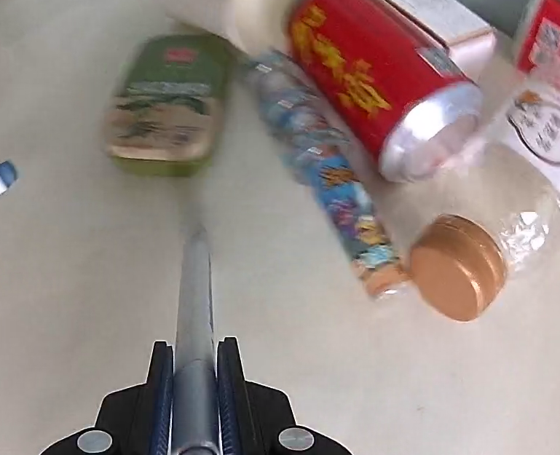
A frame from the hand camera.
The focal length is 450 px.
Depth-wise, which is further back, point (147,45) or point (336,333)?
That's point (147,45).
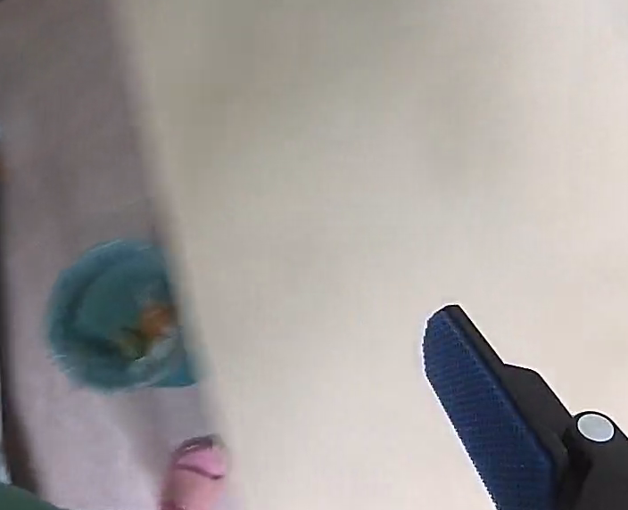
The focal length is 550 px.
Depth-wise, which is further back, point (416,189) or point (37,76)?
That's point (37,76).
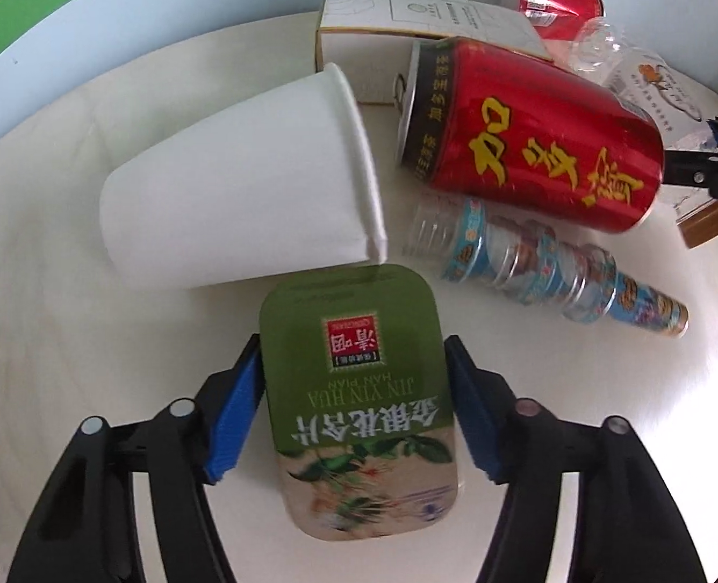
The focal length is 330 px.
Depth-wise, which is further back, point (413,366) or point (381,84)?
That's point (381,84).
